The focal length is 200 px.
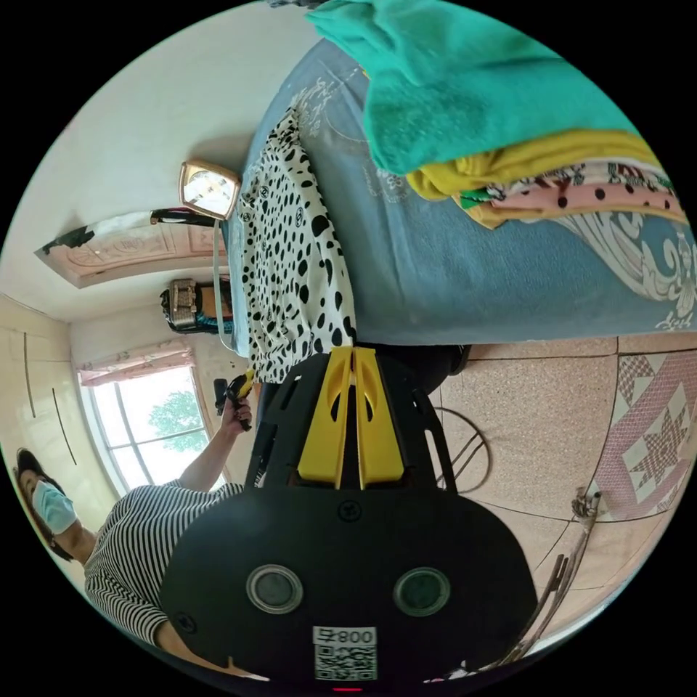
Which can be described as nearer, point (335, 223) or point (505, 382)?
point (335, 223)

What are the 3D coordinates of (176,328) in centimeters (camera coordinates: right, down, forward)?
(-201.1, -29.4, 181.6)

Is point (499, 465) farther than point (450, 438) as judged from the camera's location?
No

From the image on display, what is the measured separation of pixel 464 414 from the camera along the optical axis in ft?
2.10

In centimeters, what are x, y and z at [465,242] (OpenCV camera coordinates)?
(8.0, -7.7, 11.5)

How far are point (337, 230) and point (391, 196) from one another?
0.09 m

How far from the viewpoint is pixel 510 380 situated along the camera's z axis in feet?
1.65

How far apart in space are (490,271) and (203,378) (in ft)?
11.05

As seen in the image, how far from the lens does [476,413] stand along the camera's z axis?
60.4 centimetres

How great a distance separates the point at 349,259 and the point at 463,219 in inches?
5.07

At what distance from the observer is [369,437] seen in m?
0.07

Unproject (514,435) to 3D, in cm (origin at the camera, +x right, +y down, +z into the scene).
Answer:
(53.3, 26.3, 49.7)

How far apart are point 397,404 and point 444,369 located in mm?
430

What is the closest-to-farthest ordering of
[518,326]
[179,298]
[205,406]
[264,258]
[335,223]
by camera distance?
1. [518,326]
2. [335,223]
3. [264,258]
4. [179,298]
5. [205,406]

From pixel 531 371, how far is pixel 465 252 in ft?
1.86

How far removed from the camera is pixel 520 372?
47.2 centimetres

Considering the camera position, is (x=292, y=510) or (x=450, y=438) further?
(x=450, y=438)

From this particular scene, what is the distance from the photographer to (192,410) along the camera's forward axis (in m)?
2.60

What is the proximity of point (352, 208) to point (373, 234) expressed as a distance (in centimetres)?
5.5

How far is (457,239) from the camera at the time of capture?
0.389 ft

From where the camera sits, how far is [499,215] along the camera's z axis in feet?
0.27

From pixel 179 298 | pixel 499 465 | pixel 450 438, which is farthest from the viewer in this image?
pixel 179 298

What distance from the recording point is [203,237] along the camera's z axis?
51.61 inches
